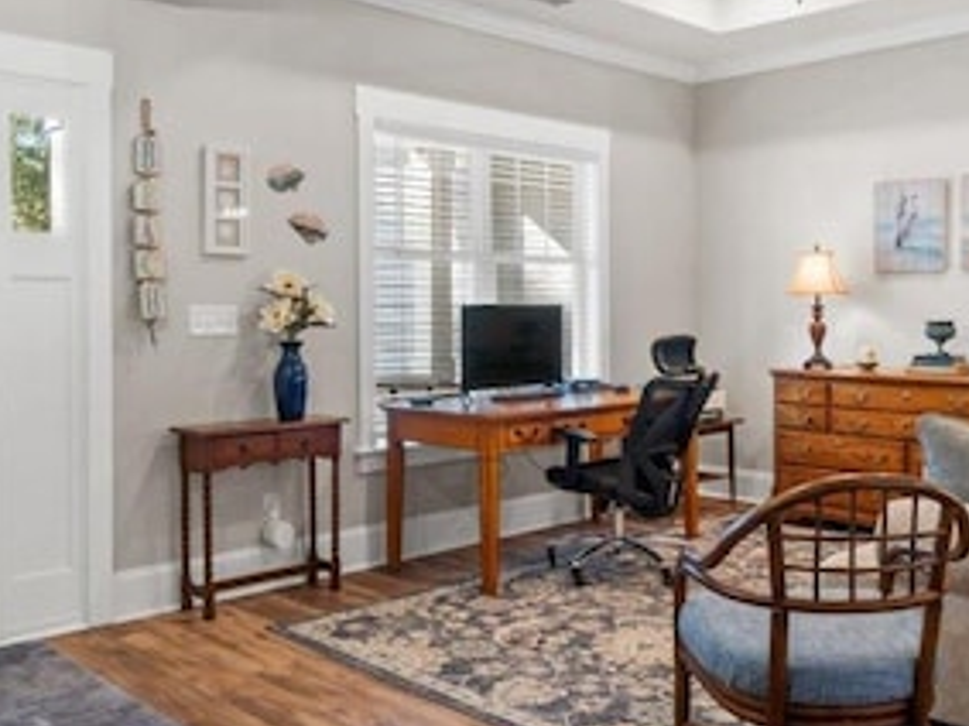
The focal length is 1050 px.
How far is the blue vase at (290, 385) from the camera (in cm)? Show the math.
Opposite edges: (290, 340), (290, 422)
Physical size ≈ 35.8 cm
Apparent size = 422 - 340 = 82 px
Distance from the camera = focal length * physical size / apparent size = 1050 * 35.8 / 82 = 458.4 cm
